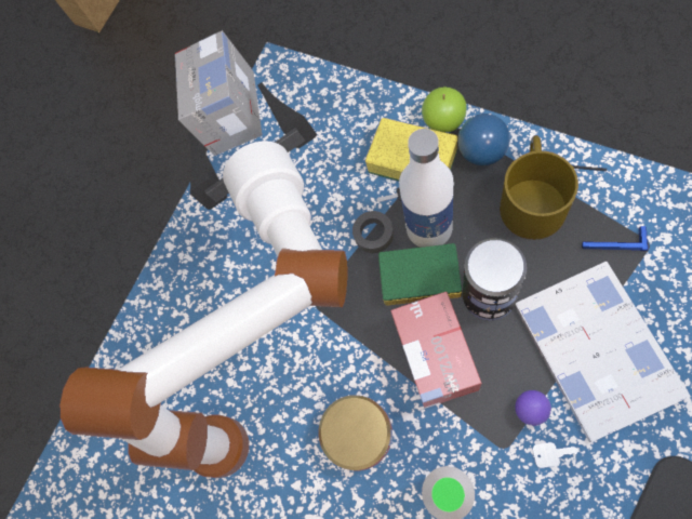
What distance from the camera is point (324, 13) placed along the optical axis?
83.29 inches

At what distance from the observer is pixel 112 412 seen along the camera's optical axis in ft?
1.701

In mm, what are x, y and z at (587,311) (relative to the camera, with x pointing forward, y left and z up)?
(788, -289, -63)

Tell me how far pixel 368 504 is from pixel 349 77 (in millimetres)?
581

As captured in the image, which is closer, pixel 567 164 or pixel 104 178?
pixel 567 164

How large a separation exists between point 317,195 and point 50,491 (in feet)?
1.672

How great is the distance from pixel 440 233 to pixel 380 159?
5.26 inches

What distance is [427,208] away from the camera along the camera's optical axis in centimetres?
72.9

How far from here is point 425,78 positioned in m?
1.986

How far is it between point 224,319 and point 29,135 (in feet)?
6.096

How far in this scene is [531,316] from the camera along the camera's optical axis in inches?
31.35

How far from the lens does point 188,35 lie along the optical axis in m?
2.167

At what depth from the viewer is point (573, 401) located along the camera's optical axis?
2.489ft

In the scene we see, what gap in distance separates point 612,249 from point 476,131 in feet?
0.731

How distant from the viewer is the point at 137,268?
6.313 ft

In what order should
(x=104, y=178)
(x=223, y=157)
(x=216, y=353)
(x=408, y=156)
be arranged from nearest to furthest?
(x=216, y=353), (x=408, y=156), (x=223, y=157), (x=104, y=178)

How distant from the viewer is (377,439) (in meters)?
0.756

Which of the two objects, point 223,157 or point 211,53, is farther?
point 223,157

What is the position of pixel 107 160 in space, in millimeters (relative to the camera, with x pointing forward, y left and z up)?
(2058, 743, 309)

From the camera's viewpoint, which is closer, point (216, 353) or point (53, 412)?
point (216, 353)

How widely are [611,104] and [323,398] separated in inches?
57.04

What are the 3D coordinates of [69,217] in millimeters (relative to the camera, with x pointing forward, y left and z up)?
(2012, 842, 127)

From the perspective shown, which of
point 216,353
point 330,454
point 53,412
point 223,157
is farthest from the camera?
point 53,412
